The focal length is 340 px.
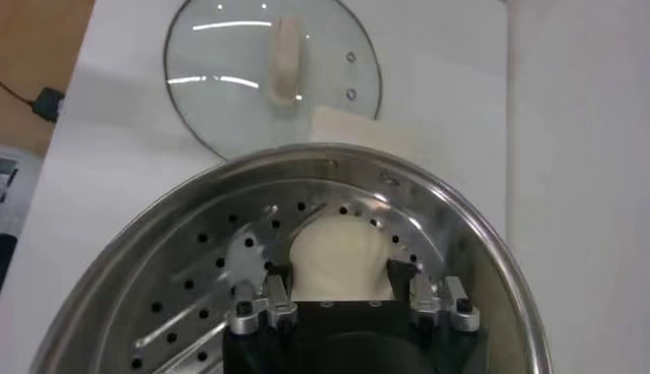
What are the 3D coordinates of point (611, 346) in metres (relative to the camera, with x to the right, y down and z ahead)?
(0.420, 0.225, 0.489)

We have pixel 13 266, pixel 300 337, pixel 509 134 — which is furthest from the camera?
pixel 509 134

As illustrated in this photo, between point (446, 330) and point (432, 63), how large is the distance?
1.538 feet

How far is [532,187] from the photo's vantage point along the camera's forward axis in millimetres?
483

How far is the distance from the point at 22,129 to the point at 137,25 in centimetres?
82.2

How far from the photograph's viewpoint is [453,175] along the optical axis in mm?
492

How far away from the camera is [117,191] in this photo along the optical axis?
372 millimetres

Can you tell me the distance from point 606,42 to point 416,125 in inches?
9.84

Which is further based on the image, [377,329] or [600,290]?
[600,290]

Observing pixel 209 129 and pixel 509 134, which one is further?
pixel 509 134

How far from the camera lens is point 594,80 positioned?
424 millimetres

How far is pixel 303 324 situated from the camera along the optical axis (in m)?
0.150

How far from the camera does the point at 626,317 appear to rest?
497mm

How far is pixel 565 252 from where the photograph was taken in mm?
457

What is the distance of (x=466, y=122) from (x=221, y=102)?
1.186 feet

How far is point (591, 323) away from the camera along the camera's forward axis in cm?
48.5

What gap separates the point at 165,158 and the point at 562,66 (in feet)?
1.808

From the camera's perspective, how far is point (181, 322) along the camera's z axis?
0.233 meters

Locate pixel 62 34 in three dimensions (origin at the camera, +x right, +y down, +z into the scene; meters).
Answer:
(-0.813, -0.487, 1.016)

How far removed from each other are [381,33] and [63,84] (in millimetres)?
1003

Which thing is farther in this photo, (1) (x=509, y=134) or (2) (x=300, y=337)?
(1) (x=509, y=134)

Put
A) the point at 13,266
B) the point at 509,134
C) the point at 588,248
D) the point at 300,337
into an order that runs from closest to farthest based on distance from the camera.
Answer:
the point at 300,337 < the point at 13,266 < the point at 588,248 < the point at 509,134

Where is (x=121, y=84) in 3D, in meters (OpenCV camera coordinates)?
(-0.246, -0.129, 0.396)
